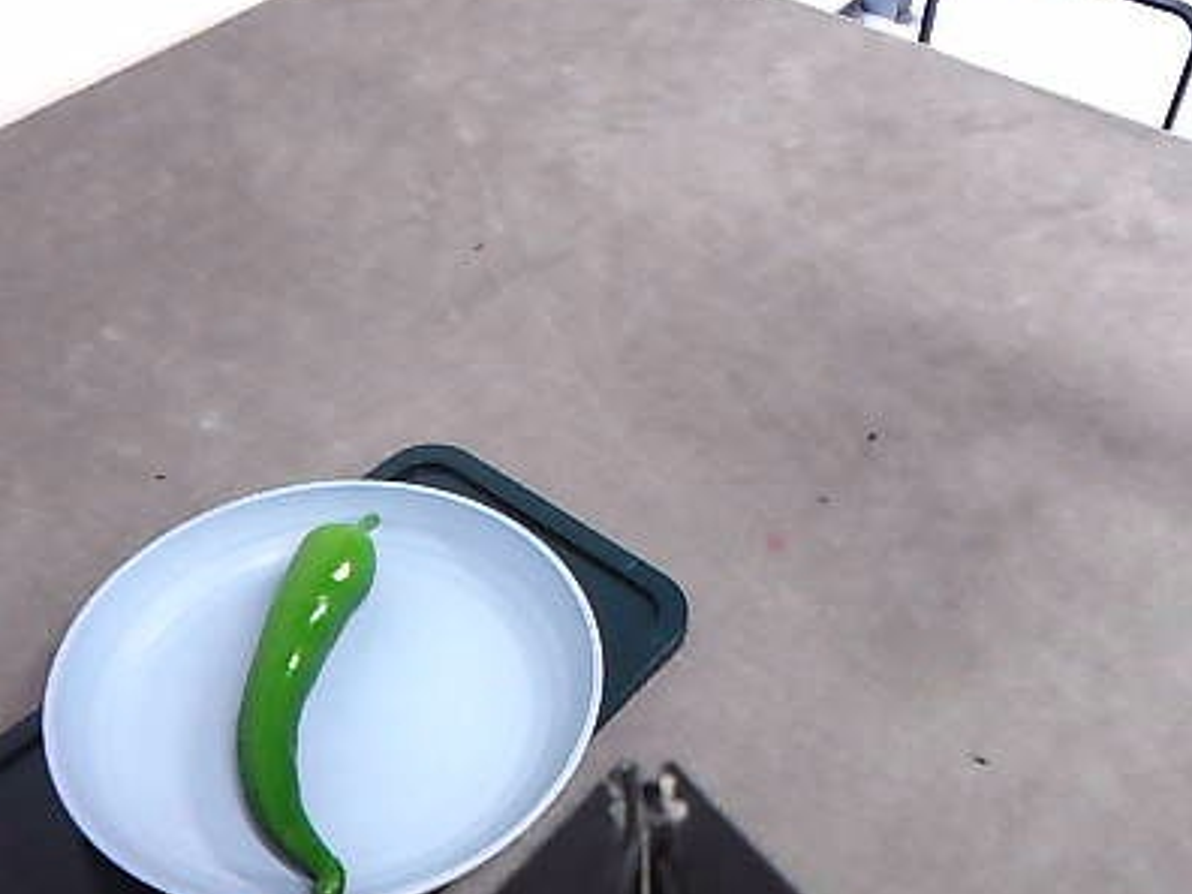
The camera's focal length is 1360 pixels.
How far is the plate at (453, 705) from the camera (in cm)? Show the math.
True size ≈ 20.3 cm
Edges: (53, 767), (596, 631)
Apparent size = √((596 − 53)² + (767 − 631)²) = 560 px
Distance from the camera = focal length × true size / apparent size = 1360 × 20.3 / 560 = 49.3 cm
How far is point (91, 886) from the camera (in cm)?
47.3
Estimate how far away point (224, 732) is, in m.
0.520
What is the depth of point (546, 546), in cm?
56.6
